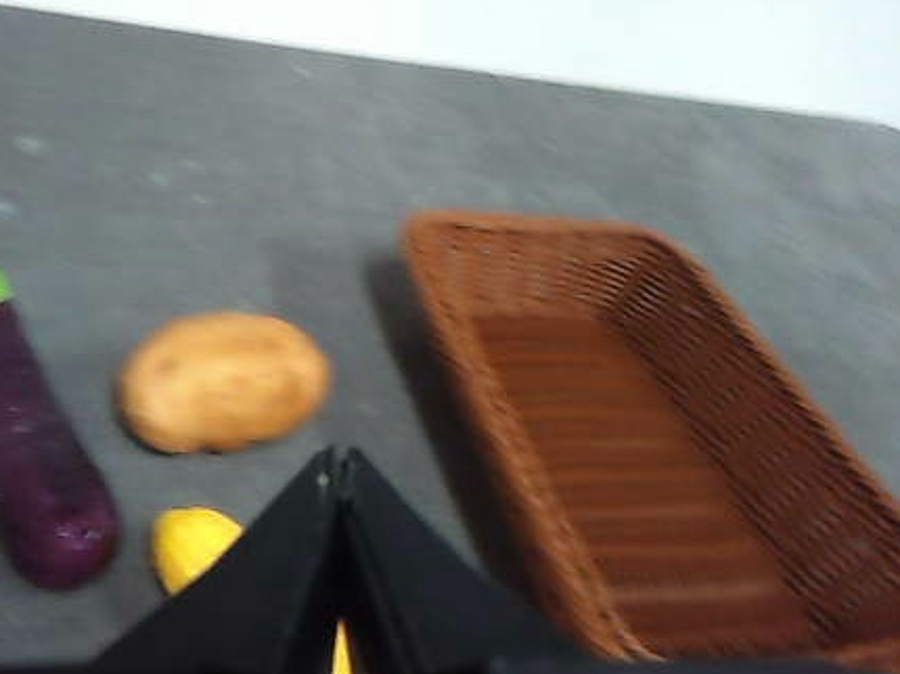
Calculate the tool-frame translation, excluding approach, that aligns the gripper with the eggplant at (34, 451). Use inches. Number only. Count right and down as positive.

[-4.6, 4.5]

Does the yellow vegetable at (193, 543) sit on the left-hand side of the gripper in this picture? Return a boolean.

True

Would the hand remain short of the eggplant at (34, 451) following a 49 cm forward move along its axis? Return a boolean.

False

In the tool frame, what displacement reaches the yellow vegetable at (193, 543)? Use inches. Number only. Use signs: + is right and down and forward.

[-2.2, 5.7, 7.4]

